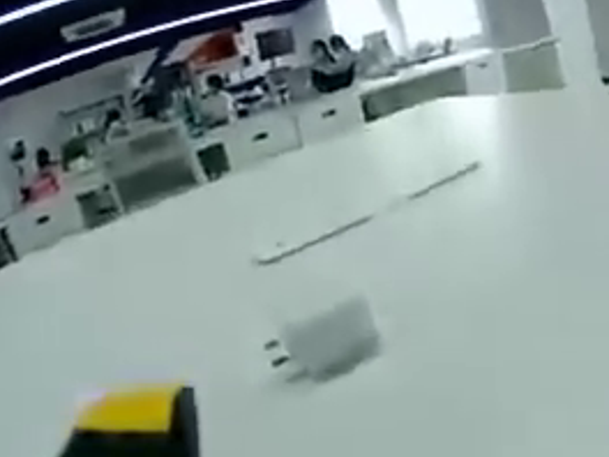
Now determine: the white desk located at 577,282 or the spot at 197,77, which is farther from the camera?
Answer: spot at 197,77
The small white charger adapter located at 326,340 and the spot at 395,144: distance (centimetres)?
Answer: 62.9
For the spot at 68,35 and the small white charger adapter located at 326,340, whose distance to the camera is larger?
Answer: spot at 68,35
Which of the spot at 8,197 and the spot at 151,259 is at the greater distance from the camera?
Answer: spot at 8,197
Now determine: the spot at 598,275 or the spot at 395,144, which is farther from the camera?
Answer: spot at 395,144
